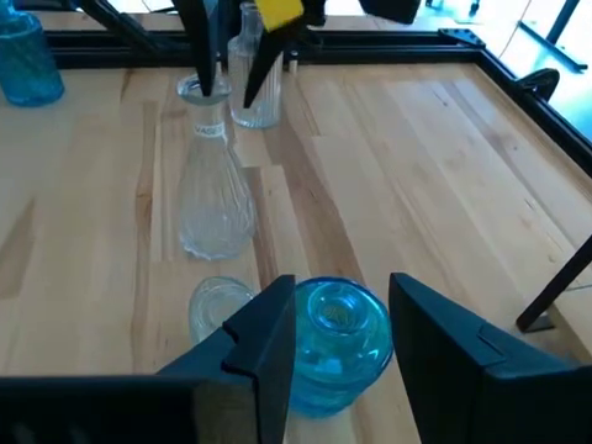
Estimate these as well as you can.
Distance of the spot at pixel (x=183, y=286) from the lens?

32 centimetres

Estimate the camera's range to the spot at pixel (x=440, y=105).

55 centimetres

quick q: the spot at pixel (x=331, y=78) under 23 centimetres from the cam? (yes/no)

no

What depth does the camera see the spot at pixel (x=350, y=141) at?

48 centimetres

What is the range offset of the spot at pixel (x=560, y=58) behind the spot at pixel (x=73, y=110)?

233 centimetres

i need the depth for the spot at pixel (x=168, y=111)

49 centimetres

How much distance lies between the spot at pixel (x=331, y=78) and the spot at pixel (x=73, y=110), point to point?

34 centimetres

